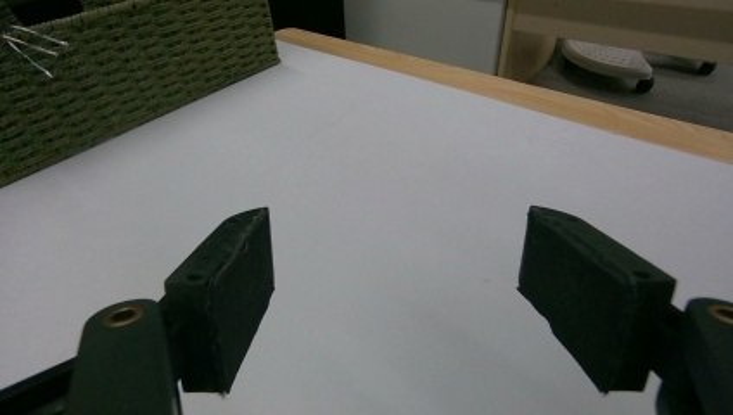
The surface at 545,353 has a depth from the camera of 20.1 cm.
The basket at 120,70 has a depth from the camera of 39.2 cm.
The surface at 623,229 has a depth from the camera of 26.0 cm.
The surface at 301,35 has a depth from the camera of 65.3 cm.
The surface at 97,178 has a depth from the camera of 35.9 cm.
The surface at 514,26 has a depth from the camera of 136.1 cm.
